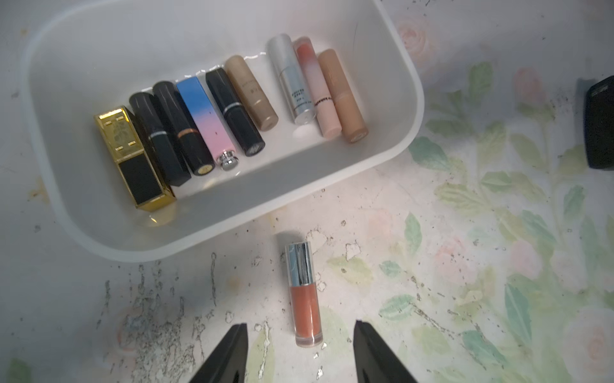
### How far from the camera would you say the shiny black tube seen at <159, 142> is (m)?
0.172 m

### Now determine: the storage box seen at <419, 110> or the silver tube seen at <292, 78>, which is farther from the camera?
the silver tube

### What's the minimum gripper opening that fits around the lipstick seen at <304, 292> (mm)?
21 mm

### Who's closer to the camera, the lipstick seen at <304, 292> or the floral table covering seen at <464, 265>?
the lipstick

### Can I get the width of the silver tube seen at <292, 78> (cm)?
2.3 cm

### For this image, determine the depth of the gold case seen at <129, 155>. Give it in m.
0.165 m

